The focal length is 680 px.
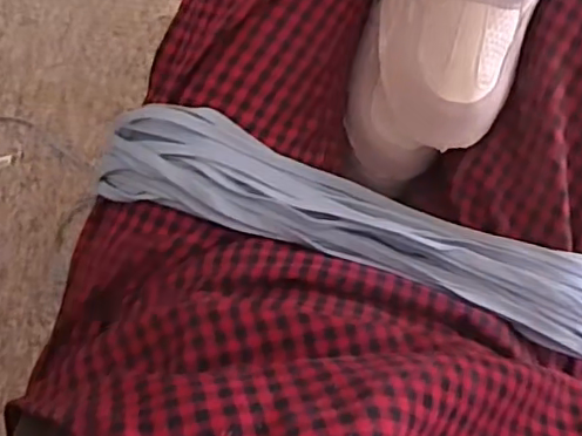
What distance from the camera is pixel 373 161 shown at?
44.9 centimetres

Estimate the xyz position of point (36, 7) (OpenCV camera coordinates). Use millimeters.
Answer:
(-314, -260, 844)

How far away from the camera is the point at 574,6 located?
0.38 meters

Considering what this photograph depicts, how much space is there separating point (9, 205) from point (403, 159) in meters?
0.54

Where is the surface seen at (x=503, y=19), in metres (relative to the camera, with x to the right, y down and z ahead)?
(0.114, -0.107, 0.361)

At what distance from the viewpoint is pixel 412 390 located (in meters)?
0.26

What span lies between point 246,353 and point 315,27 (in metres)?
0.20

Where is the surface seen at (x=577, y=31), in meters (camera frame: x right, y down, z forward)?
(0.161, -0.105, 0.377)

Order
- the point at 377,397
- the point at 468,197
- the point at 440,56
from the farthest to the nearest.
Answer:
the point at 468,197, the point at 440,56, the point at 377,397

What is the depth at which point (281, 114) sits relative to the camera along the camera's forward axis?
40.4 centimetres

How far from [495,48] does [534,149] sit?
6.3 cm

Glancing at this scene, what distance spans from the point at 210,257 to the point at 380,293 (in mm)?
98

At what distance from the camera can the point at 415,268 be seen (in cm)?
37.7

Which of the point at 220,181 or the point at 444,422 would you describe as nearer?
the point at 444,422

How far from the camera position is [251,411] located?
0.25 m

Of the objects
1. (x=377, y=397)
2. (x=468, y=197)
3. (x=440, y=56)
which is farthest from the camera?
(x=468, y=197)

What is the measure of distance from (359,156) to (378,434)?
248 millimetres

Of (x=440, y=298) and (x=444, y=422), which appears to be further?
(x=440, y=298)

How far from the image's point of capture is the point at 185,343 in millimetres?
319

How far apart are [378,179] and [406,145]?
1.62 inches

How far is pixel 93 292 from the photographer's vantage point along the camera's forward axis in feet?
1.30

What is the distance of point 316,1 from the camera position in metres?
0.39
